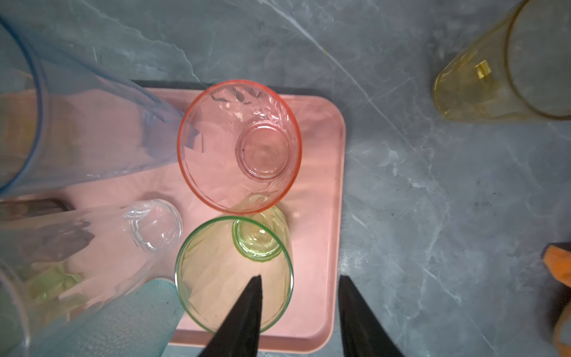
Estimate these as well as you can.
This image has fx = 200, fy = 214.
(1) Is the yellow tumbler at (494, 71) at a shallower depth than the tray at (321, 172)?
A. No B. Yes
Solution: B
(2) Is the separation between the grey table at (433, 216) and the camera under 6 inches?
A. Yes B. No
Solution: B
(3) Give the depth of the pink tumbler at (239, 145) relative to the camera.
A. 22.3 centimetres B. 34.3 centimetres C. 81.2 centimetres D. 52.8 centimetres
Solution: A
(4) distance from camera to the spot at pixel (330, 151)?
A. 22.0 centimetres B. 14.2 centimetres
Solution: A
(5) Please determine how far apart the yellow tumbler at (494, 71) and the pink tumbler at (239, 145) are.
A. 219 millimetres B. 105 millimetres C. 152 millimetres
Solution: A
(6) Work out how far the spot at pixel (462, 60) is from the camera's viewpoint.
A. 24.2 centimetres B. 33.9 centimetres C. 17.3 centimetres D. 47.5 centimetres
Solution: C
